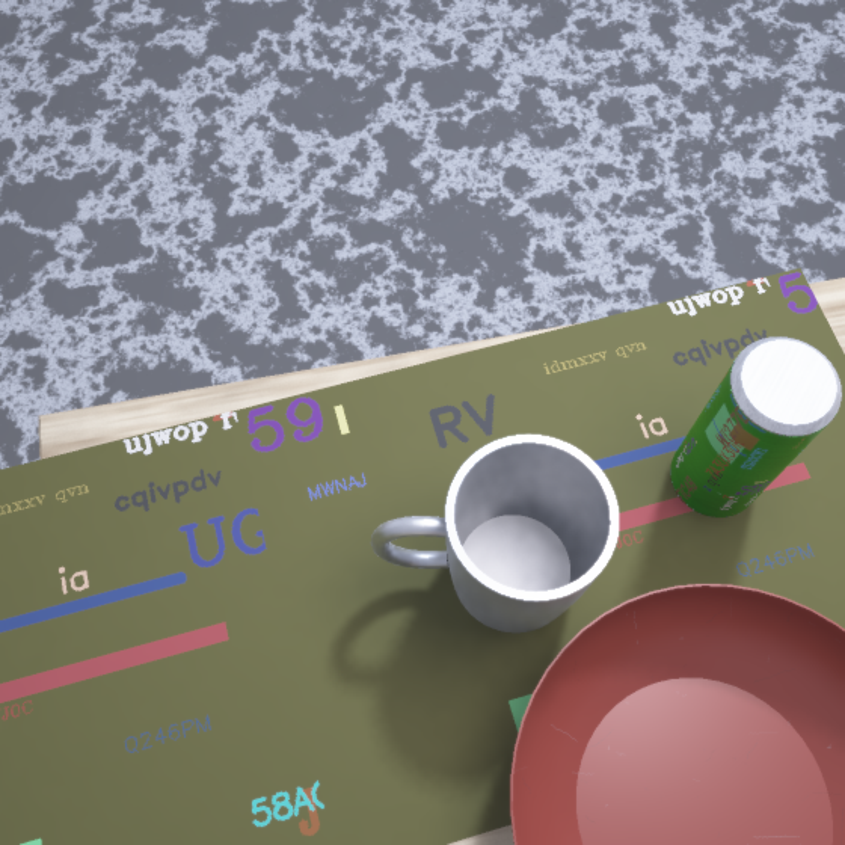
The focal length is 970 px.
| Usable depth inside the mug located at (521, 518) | 0.100 m |
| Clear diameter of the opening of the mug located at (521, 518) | 0.076 m |
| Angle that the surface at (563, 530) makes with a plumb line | 6 degrees |
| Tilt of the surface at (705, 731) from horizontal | 0 degrees |
